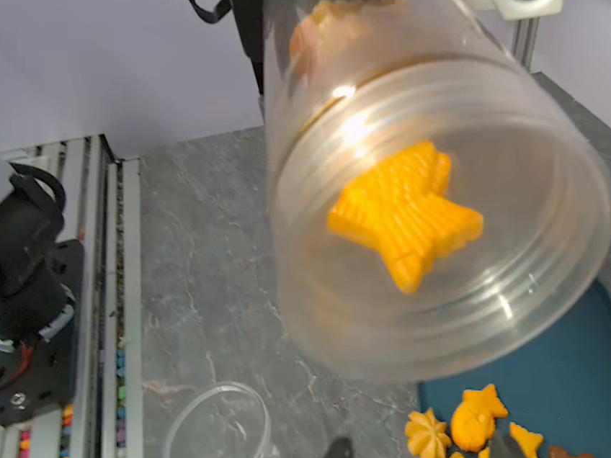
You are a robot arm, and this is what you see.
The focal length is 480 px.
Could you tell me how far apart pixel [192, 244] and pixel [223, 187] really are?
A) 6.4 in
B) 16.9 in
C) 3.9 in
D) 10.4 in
C

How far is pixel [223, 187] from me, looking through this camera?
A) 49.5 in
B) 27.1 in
B

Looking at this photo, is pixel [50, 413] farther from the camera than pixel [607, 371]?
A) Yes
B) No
A

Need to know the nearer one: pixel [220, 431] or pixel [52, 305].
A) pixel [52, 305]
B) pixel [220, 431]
B

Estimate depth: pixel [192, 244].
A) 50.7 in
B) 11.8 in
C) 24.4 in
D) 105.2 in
C

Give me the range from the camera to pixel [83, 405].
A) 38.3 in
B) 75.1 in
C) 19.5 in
C

